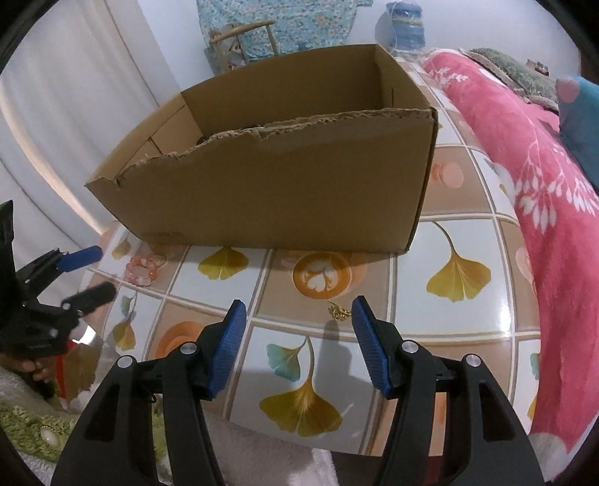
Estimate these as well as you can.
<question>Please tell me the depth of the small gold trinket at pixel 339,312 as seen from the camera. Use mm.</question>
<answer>150</answer>
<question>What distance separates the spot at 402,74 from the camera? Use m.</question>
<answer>0.104</answer>
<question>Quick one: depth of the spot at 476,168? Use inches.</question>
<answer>6.7</answer>
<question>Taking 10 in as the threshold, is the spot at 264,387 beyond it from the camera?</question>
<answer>No.</answer>
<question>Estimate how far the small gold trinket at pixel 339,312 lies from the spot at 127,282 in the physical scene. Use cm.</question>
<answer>24.1</answer>
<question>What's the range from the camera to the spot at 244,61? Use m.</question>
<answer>1.291</answer>
